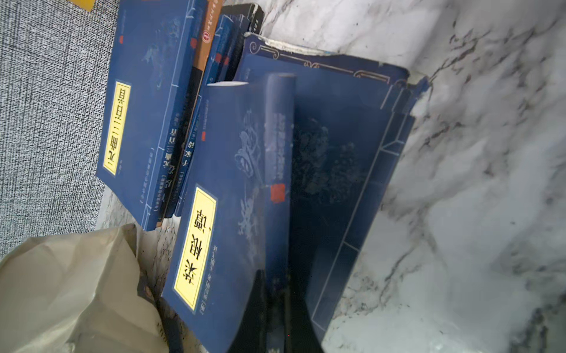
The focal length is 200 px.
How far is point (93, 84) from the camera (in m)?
0.440
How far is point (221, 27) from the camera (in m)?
0.166
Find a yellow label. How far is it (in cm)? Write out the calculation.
Position in the image: (203, 211)
Endpoints: (184, 300), (208, 194)
Apparent size = sqrt((208 - 184)^2 + (300 - 194)^2) = 109 px
Physical size: about 7.8 cm
Depth = focal length * physical size / apparent size = 200 * 7.8 / 109 = 14.3 cm
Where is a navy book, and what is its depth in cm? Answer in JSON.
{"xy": [233, 238], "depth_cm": 11.4}
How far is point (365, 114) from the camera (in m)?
0.115
